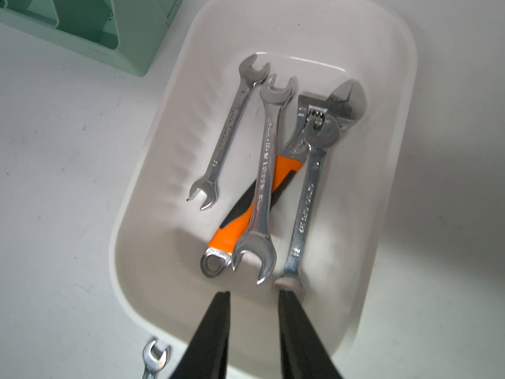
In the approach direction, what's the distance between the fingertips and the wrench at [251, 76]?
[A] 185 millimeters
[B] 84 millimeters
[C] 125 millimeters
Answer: A
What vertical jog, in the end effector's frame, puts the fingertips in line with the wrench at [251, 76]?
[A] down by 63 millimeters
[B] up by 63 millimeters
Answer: B
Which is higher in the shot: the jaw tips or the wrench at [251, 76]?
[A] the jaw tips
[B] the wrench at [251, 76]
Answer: B
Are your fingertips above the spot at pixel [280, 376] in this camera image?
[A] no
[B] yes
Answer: B
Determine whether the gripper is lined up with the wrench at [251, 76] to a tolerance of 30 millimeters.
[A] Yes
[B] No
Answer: B
